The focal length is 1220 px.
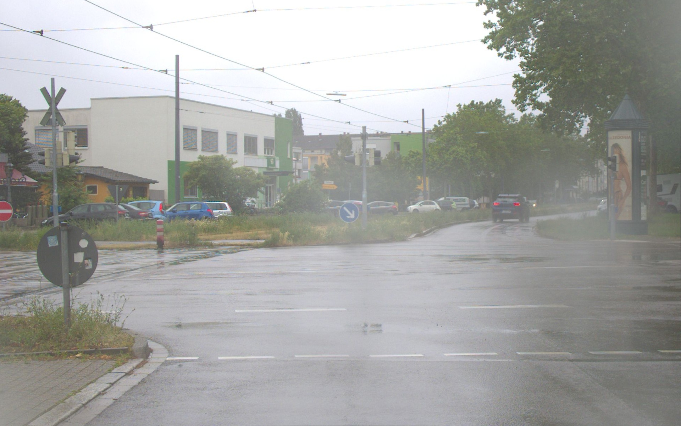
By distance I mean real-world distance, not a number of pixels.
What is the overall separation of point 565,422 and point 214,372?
339 cm

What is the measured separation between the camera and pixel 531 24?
50332 millimetres

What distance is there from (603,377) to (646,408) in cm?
136

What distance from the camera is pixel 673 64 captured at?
51381 millimetres

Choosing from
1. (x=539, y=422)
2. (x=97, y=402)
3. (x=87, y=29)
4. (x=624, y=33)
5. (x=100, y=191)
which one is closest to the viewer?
(x=539, y=422)

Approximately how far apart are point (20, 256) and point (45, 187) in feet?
114

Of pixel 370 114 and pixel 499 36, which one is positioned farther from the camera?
pixel 499 36

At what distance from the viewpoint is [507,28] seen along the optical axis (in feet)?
181

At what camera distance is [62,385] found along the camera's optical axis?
9.40 m

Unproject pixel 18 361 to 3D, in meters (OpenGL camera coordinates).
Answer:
(-2.80, -1.33, -10.63)

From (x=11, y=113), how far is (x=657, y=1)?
1413 inches

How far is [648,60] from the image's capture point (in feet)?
174

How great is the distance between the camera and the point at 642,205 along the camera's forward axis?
151 feet

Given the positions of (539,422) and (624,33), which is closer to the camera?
(539,422)

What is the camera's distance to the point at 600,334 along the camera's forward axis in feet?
43.6

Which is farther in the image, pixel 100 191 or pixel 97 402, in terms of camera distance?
pixel 100 191

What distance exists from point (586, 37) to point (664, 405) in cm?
4235

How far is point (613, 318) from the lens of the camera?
47.8 feet

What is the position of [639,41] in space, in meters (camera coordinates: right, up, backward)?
(12.18, 6.72, -49.12)

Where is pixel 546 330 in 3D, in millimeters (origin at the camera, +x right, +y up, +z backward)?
(2339, -1361, -13692)

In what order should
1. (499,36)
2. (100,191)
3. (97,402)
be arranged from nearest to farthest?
(97,402) → (499,36) → (100,191)

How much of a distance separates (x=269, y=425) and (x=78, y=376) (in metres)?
2.61

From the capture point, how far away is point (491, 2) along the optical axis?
55084 millimetres
